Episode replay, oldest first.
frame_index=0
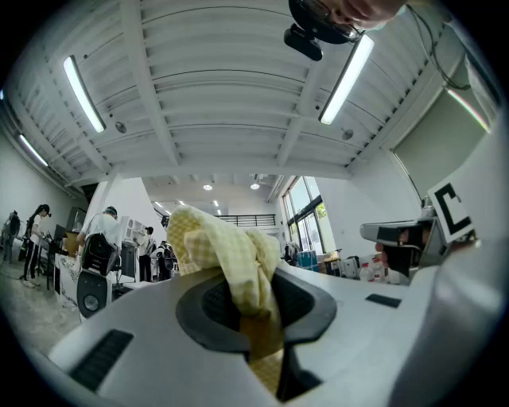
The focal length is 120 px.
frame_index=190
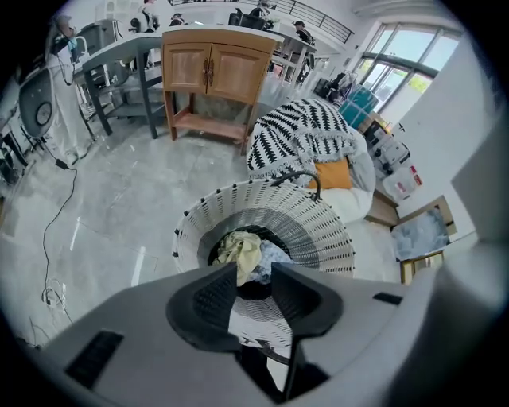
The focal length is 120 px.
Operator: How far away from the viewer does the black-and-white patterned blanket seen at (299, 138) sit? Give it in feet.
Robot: 2
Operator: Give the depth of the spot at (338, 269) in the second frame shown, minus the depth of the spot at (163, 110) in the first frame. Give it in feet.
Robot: -3
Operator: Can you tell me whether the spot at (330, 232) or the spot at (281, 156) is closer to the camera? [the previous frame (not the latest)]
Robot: spot at (281, 156)
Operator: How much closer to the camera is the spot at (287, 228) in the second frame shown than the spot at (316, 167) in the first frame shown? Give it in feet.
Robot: 6
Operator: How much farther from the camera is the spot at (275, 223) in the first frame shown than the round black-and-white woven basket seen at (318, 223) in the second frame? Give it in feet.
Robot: 24
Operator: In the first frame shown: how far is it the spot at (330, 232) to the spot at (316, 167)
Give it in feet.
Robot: 9
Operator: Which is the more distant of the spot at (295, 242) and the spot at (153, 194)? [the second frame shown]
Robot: spot at (153, 194)
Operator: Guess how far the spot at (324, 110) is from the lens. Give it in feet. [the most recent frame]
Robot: 2
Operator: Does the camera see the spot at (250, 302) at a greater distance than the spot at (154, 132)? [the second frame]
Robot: No
